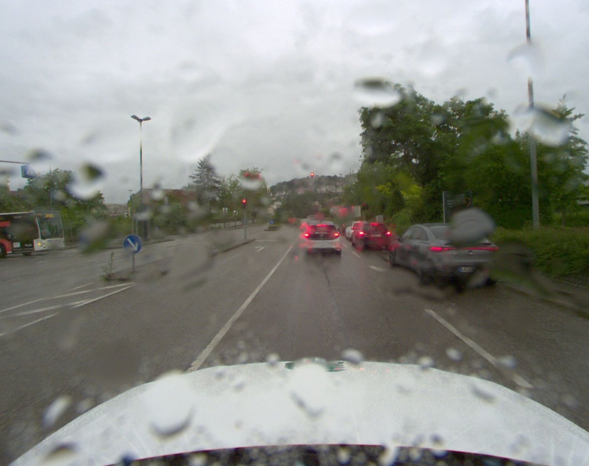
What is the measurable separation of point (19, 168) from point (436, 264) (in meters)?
29.1

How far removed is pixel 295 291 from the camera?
27.3 feet

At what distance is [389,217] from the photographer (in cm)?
3892

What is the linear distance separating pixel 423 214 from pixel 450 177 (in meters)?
4.14

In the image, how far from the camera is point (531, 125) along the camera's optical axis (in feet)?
36.2

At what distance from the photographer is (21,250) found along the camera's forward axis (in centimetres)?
2428

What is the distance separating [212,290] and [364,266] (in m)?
5.44

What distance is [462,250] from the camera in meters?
7.98

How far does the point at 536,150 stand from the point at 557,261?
597cm

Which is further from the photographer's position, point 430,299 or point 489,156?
point 489,156

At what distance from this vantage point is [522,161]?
13921 millimetres

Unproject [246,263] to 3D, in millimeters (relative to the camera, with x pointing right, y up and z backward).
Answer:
(-1747, -1126, -13865)

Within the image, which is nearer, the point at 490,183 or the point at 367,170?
the point at 490,183

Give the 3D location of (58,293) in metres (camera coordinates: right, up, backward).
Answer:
(-5.38, -1.37, -8.65)

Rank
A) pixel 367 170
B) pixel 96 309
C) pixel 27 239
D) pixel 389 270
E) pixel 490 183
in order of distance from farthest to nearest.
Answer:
pixel 367 170, pixel 27 239, pixel 490 183, pixel 389 270, pixel 96 309

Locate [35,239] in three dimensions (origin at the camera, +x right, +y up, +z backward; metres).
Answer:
(-16.67, -0.40, -24.29)

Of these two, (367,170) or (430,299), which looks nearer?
(430,299)

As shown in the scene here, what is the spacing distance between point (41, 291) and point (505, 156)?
16.5m

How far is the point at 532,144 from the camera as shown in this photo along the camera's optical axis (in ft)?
43.1

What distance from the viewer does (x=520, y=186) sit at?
528 inches

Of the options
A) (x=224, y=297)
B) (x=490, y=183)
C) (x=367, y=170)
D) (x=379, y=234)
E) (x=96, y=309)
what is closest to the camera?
(x=96, y=309)

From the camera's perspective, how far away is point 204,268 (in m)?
12.6

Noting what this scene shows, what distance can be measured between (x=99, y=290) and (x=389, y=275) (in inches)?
291
